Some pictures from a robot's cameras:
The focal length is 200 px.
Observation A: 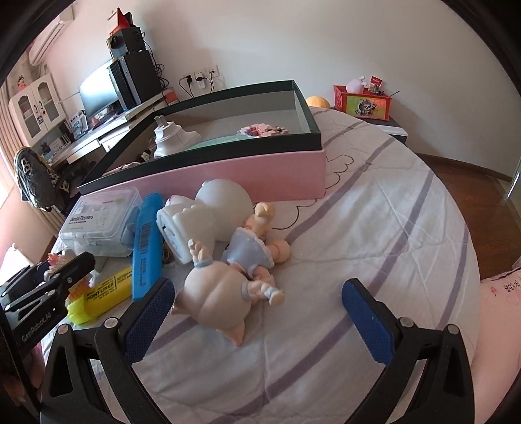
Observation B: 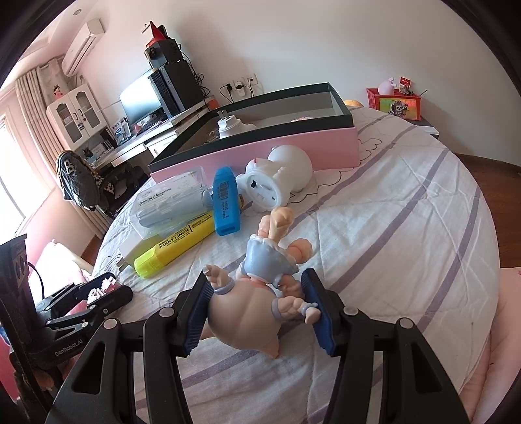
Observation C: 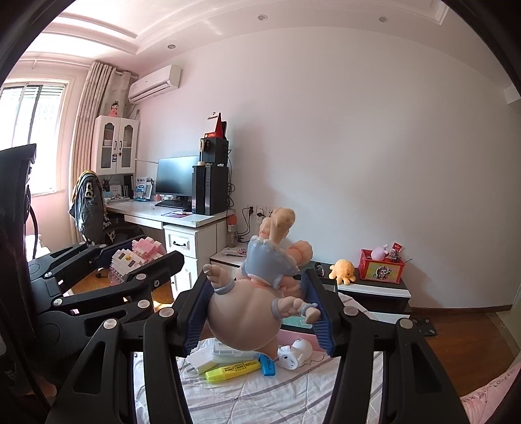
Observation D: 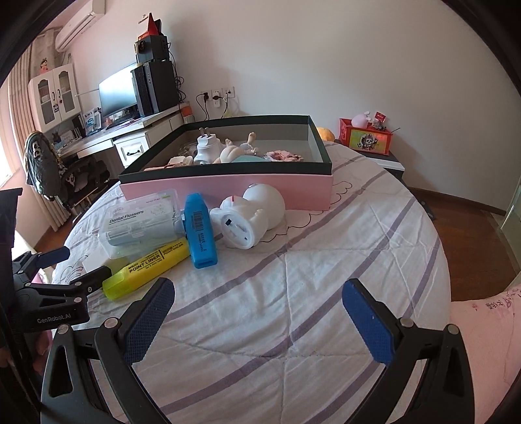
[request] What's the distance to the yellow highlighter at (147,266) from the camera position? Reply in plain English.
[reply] In camera coordinates, the yellow highlighter at (147,266) has a depth of 166 mm.
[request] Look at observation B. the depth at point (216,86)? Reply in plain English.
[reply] In camera coordinates, point (216,86) has a depth of 1229 mm.
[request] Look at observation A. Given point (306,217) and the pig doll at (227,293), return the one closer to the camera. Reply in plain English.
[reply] Of point (306,217) and the pig doll at (227,293), the lower depth value goes to the pig doll at (227,293).
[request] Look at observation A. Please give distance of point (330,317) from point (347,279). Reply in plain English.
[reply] The Euclidean distance from point (330,317) to point (347,279) measures 26 mm.
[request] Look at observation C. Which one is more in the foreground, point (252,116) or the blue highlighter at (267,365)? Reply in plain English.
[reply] For point (252,116) versus the blue highlighter at (267,365), closer to the camera is the blue highlighter at (267,365).
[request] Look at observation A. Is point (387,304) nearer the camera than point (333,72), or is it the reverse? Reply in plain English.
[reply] Of point (387,304) and point (333,72), nearest the camera position is point (387,304).
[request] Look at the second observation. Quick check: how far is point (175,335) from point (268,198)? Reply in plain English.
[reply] Point (268,198) lies at a distance from point (175,335) of about 131 mm.
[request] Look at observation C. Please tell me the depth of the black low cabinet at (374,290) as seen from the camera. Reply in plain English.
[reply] The scene depth at the black low cabinet at (374,290) is 1105 mm.
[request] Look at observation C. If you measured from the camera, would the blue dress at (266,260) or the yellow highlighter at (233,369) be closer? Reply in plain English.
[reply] Of the blue dress at (266,260) and the yellow highlighter at (233,369), nearest the camera position is the blue dress.
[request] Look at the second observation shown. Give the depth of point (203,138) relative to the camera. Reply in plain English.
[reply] The depth of point (203,138) is 384 mm.
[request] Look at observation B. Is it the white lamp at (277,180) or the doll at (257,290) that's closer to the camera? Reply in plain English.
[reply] Of the white lamp at (277,180) and the doll at (257,290), nearest the camera position is the doll.
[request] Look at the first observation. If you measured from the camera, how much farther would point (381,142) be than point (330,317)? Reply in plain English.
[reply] The depth of point (381,142) exceeds that of point (330,317) by 104 mm.
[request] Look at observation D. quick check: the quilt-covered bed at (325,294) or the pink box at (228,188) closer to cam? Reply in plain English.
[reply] When the quilt-covered bed at (325,294) and the pink box at (228,188) are compared by distance to the camera, the closer is the quilt-covered bed.
